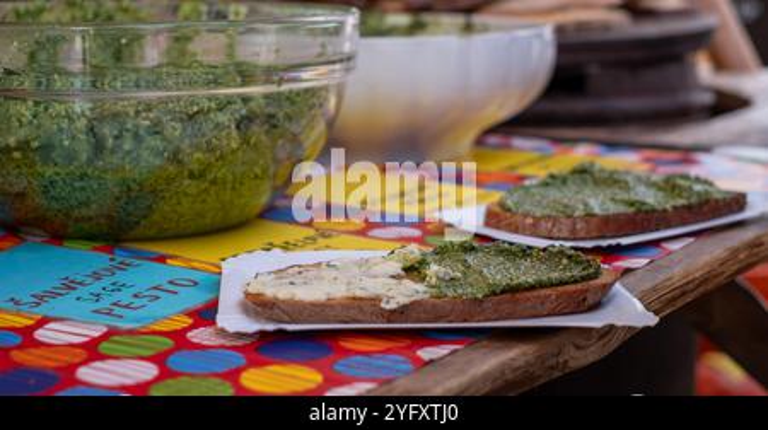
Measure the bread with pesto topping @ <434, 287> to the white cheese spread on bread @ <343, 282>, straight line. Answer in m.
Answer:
about 0.040 metres
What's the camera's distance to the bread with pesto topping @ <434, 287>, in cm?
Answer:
about 76.3 centimetres
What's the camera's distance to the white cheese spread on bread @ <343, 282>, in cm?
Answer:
about 77.3 centimetres
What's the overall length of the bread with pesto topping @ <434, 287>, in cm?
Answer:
about 15.6 centimetres
